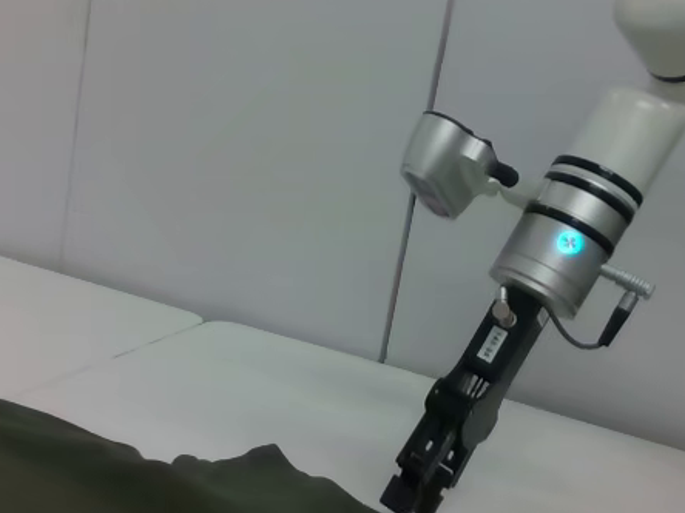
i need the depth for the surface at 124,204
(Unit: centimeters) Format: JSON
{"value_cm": 97.8}
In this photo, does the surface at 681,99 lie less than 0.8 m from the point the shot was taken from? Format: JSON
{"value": true}
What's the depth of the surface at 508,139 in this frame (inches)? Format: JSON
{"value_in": 32.9}
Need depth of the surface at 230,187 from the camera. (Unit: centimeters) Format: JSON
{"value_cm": 93.3}
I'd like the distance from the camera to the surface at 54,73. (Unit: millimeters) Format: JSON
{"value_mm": 981}
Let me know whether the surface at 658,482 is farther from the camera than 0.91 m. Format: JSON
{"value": false}
